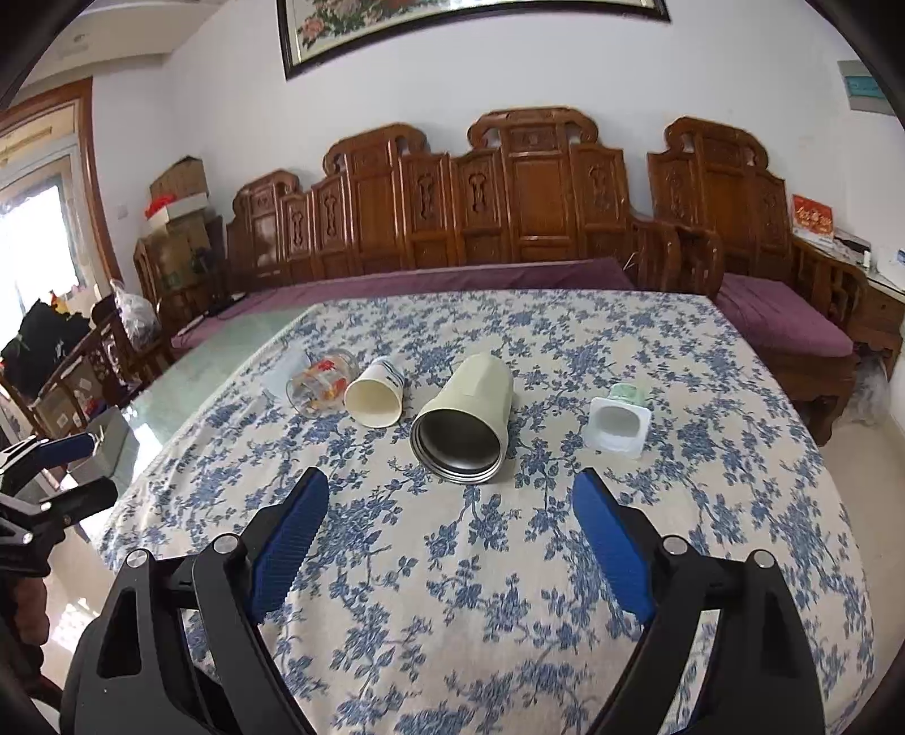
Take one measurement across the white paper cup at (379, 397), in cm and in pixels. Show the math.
Physical size ≈ 7.0 cm
Edges: (359, 376), (399, 417)
Apparent size = √((399 - 359)² + (417 - 376)²) = 57 px
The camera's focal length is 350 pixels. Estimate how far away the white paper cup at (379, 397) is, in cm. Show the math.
Distance = focal length · physical size / apparent size = 350 · 7.0 / 57 = 43.0 cm
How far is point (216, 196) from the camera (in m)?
1.623
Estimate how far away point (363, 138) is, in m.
1.258
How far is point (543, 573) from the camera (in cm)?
24.6
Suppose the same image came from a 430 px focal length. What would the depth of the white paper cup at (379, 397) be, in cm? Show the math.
Distance = focal length · physical size / apparent size = 430 · 7.0 / 57 = 52.8 cm
